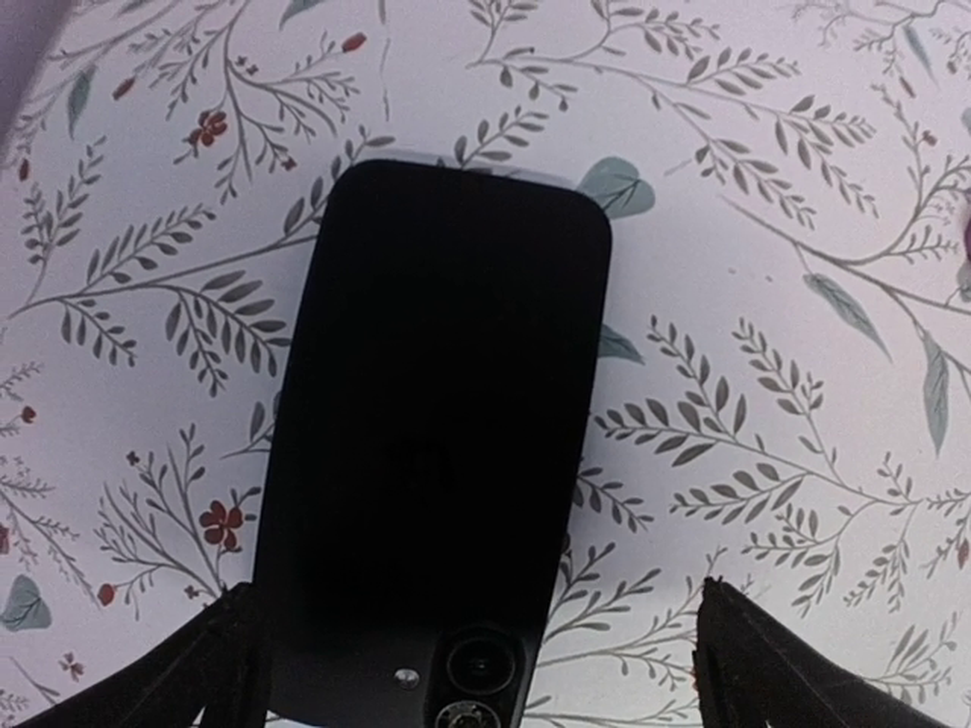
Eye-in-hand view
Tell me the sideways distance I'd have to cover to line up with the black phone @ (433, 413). It's 1.1 centimeters left.
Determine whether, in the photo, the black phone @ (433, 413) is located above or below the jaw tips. In the photo, the black phone @ (433, 413) is above the jaw tips.
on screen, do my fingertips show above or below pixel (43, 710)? In the picture, the fingertips are above pixel (43, 710).
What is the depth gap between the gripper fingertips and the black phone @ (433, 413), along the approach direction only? 3.8 centimeters from the fingertips.
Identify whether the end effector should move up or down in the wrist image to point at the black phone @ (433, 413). Up, in the camera frame.
